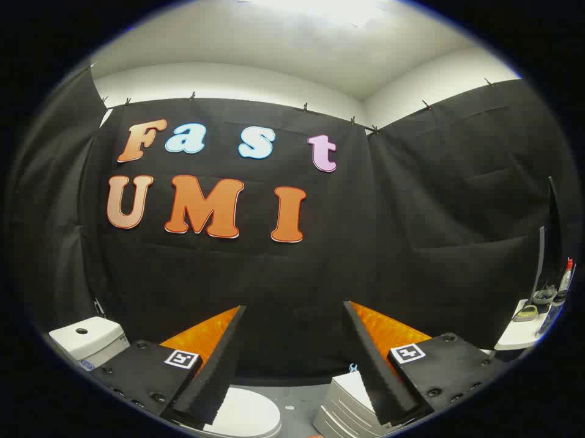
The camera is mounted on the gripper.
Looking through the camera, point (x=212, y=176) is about 103 cm away.
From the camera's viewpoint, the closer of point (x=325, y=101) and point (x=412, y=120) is point (x=412, y=120).
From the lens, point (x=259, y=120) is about 120 cm away.
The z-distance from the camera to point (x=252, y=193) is 108 cm.
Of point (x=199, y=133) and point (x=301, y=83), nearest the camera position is point (x=199, y=133).
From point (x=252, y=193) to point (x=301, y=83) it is 213 cm.
